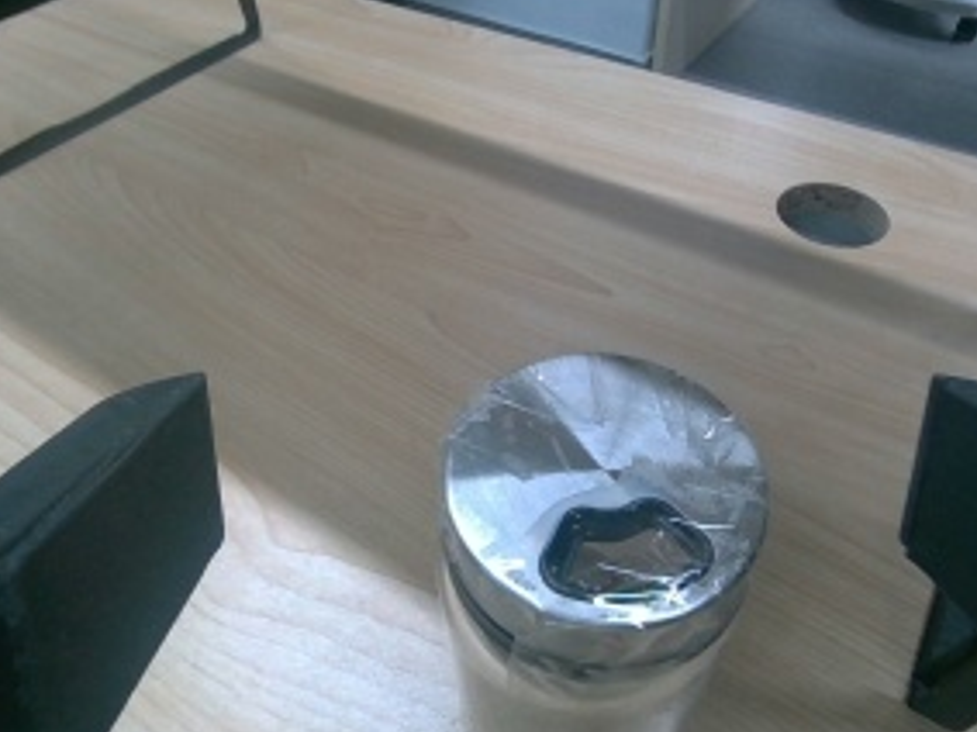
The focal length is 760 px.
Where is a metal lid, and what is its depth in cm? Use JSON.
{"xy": [609, 485], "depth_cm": 16.0}
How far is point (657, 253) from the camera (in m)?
0.38
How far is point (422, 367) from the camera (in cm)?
33.3
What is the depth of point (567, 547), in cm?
14.8
